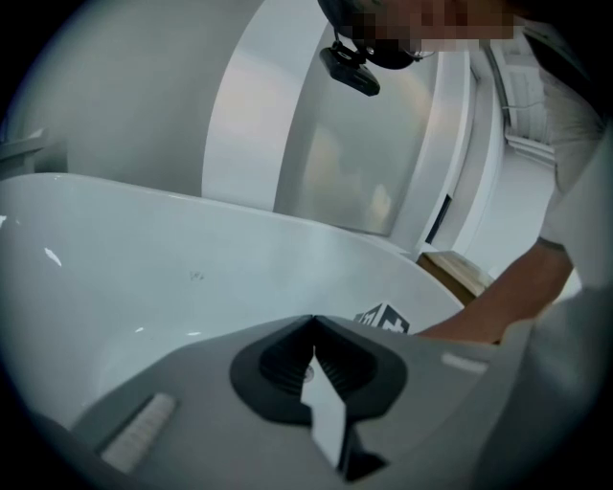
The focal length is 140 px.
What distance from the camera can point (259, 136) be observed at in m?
0.304

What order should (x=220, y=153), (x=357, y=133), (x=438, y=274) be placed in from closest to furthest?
(x=220, y=153)
(x=438, y=274)
(x=357, y=133)

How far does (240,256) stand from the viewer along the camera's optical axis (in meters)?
0.377

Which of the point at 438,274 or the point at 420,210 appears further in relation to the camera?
the point at 420,210

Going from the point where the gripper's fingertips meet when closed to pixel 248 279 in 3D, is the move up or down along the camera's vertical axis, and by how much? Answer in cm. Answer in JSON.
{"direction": "down", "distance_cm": 5.4}

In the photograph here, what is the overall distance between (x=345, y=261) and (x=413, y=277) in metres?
0.213

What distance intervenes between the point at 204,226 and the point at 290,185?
376 millimetres

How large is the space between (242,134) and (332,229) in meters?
0.366

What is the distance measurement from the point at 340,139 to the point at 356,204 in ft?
1.118

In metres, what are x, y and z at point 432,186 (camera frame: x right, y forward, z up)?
(0.761, 0.691, 0.361)

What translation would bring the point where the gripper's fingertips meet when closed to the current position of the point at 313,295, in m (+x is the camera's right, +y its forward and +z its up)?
(0.009, 0.383, -0.127)

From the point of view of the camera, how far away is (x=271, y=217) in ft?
1.260

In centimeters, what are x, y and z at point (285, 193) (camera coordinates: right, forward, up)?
(-9.7, 58.3, 21.4)

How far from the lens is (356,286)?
0.448 meters

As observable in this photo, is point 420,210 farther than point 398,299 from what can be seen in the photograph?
Yes

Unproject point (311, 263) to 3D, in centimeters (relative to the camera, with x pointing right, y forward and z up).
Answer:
(0.9, 45.7, -6.2)

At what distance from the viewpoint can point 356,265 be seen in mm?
452

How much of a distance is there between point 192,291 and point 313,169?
24.45 inches

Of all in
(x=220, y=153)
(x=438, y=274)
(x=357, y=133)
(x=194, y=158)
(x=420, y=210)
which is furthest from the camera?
(x=420, y=210)

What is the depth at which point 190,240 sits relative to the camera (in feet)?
1.012

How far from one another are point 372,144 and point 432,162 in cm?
47.4

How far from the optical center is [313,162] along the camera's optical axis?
55.1cm

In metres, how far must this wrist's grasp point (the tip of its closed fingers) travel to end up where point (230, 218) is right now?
0.330

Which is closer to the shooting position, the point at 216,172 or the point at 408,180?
the point at 216,172

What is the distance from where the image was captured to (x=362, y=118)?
50.2 centimetres

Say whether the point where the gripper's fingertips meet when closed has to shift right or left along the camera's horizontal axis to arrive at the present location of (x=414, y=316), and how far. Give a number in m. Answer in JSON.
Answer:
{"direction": "right", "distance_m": 0.264}

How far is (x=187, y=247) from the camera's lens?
0.310 metres
